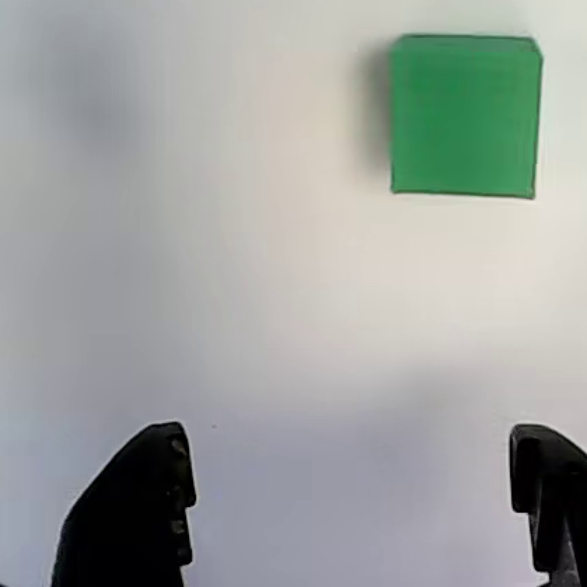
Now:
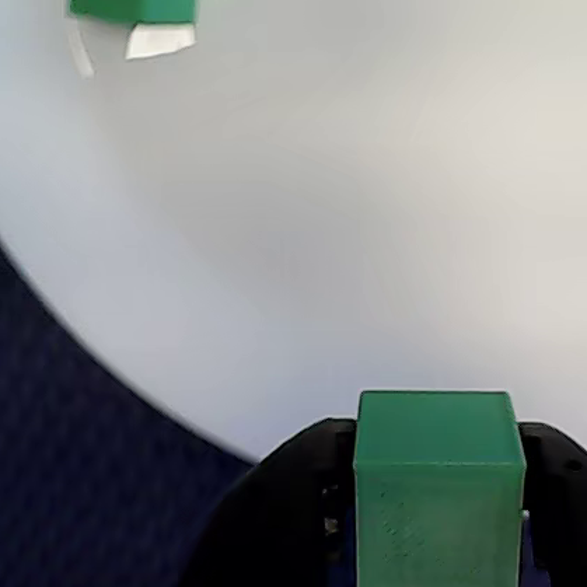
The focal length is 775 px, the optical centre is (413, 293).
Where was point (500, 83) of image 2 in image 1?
[287, 90]
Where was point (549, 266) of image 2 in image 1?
[365, 317]
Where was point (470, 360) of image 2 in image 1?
[280, 431]
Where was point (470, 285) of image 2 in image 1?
[269, 343]
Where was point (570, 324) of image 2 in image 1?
[398, 384]
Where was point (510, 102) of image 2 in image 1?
[301, 114]
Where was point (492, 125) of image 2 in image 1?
[279, 145]
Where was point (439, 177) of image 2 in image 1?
[218, 215]
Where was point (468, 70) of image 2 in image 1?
[246, 77]
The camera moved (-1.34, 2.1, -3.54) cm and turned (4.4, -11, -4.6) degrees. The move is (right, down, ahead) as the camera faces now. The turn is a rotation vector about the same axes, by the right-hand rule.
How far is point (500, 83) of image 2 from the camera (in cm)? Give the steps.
Same point in image 1: (287, 90)
Lens distortion: too large to triangulate
Depth ≈ 16.1 cm
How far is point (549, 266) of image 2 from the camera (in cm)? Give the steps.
Same point in image 1: (365, 317)
Lens distortion: small
Corrected for the turn = (365, 317) rotated by (-4.4, 11, 4.6) degrees = (510, 379)
Shift in y = 379 - 266 = 113 px
Pixels from centre = 379 - 293 = 86 px
Depth = (focal length · move down - pixels from centre · move ahead) / shift = (775 · 2.1 - 86 · (-3.54)) / 113 = (1627.5 - (-304.44)) / 113 = 1931.94 / 113 = 17.1 cm
